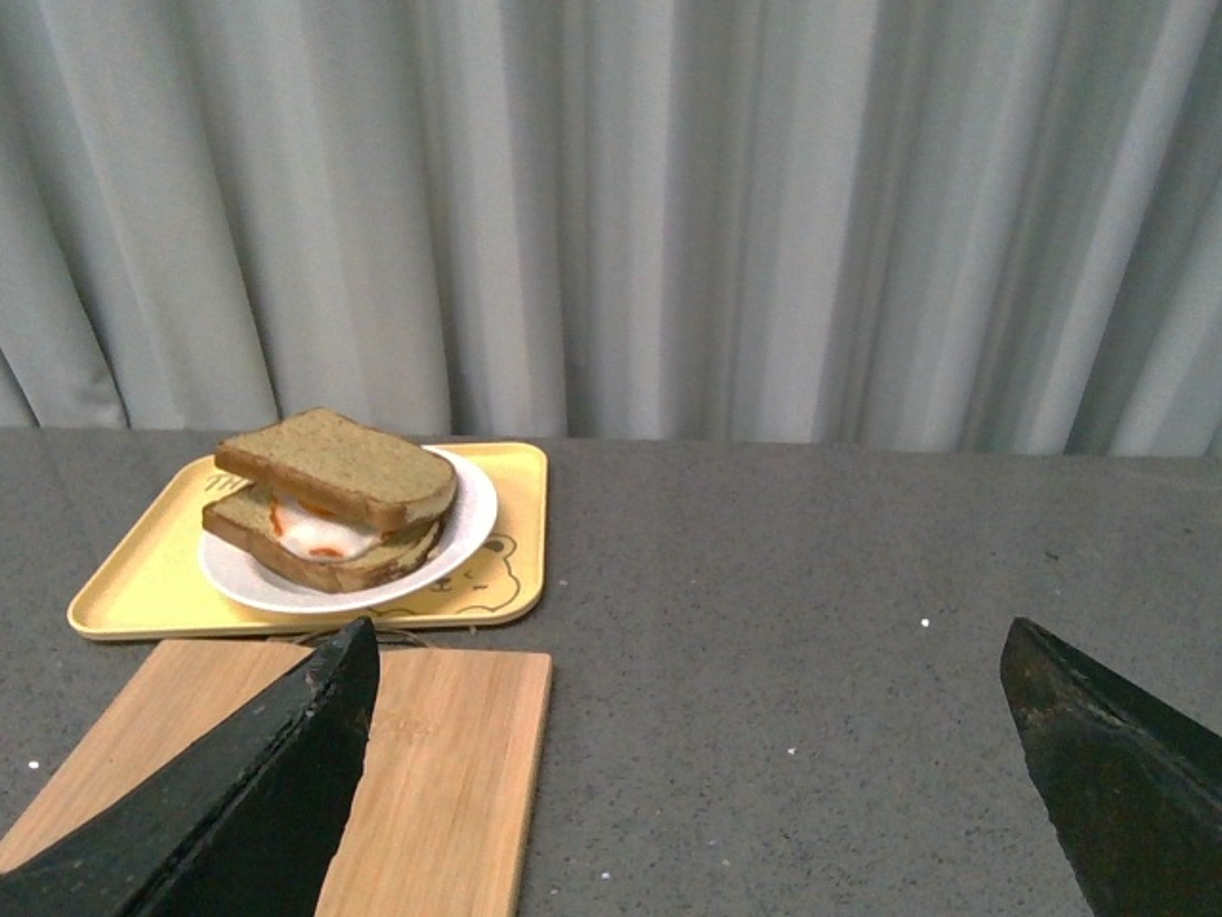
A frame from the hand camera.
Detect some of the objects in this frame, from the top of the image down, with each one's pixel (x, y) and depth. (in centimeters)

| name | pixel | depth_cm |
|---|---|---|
| gray curtain | [883, 224] | 64.4 |
| sandwich | [331, 501] | 49.0 |
| white plate | [233, 572] | 49.8 |
| yellow tray | [151, 585] | 53.2 |
| wooden cutting board | [438, 822] | 34.8 |

